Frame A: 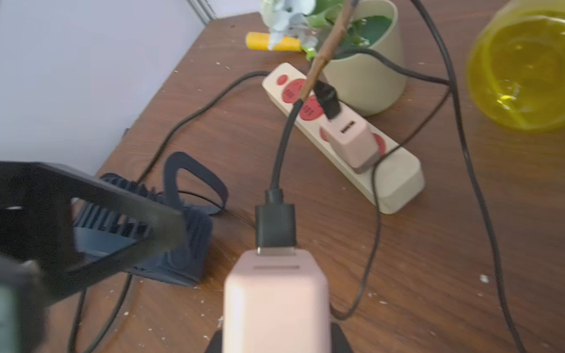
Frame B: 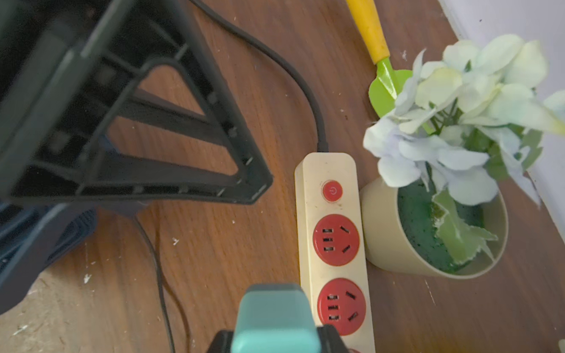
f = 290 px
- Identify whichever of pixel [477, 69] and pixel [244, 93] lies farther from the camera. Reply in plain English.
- My answer is pixel [244, 93].
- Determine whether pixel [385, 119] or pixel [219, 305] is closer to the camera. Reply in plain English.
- That would be pixel [385, 119].
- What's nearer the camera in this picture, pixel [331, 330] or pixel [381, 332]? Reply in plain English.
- Pixel [331, 330].
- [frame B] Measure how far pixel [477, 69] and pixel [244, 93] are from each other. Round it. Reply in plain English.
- 19 centimeters or so.
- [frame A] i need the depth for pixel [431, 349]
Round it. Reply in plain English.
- It's roughly 19 centimeters from the lens.
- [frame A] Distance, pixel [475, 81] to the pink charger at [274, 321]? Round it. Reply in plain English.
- 24 centimeters or so.
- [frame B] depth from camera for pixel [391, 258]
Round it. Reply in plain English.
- Depth: 21 centimeters.
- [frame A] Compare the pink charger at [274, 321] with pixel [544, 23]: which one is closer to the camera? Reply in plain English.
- The pink charger at [274, 321] is nearer.
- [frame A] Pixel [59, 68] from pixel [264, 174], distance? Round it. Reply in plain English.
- Just about 50 centimeters.
